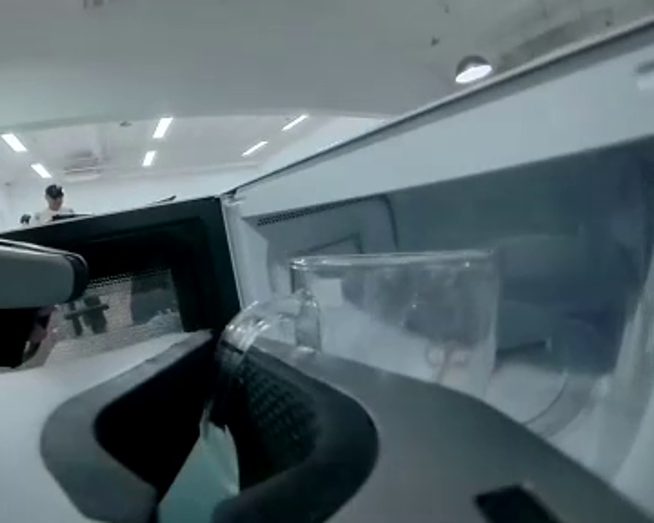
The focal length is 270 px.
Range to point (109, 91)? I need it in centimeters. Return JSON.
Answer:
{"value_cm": 155.4}
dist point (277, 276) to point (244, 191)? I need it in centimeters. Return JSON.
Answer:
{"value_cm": 10.1}
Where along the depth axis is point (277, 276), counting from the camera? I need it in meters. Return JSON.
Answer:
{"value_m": 0.295}
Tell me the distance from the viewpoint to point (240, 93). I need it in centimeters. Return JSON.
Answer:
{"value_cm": 242.1}
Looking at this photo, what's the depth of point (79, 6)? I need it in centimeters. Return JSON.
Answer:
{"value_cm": 108.3}
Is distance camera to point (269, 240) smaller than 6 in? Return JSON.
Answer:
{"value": false}
